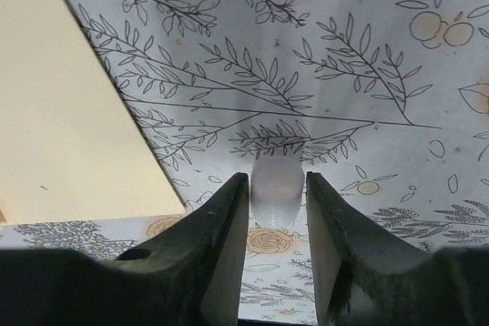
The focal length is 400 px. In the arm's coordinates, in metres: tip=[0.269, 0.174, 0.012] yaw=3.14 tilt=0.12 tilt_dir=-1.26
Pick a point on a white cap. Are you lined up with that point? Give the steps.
White cap: pixel (278, 183)
Spot straight below the gripper: (276, 181)
Gap right in the picture ≈ 0.001 m
Gap up in the picture ≈ 0.005 m
Picture right, in the arm's axes = (cos(yaw), sin(yaw)) = (cos(3.14), sin(3.14)) = (-1.000, 0.002)
Picture up, in the arm's axes = (-sin(yaw), cos(yaw)) = (-0.002, -1.000)
Move = gap right × picture right + gap up × picture up = 0.001 × (-1.000, 0.002) + 0.005 × (-0.002, -1.000) = (-0.001, -0.005) m
Target = tip + move = (0.269, 0.174) + (-0.001, -0.005) = (0.268, 0.169) m
Distance to move = √((-0.001)² + (-0.005)²) = 0.005 m
Lined up (within 0.02 m)? 0.005 < 0.02, so yes
